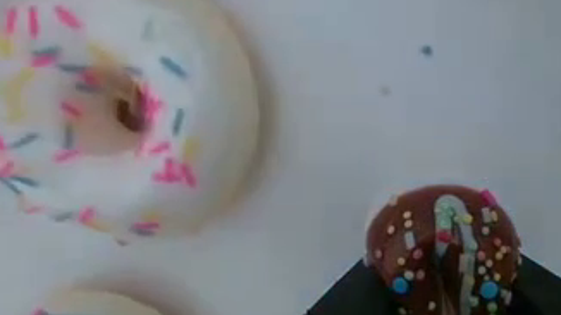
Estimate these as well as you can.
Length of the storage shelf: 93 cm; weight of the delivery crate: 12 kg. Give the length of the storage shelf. The storage shelf is 93 cm long.
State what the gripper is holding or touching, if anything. It appears to be holding a small brown donut with colourful sprinkles.
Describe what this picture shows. A white donut with colourful sprinkles and part of another rounded item sit on a pale surface, while a small brown sprinkled donut is at the lower right by the black gripper.
Are the camera and the tiny brown sprinkled donut at (446,252) more than 4 cm apart? Yes.
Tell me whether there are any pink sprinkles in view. Yes, there are.
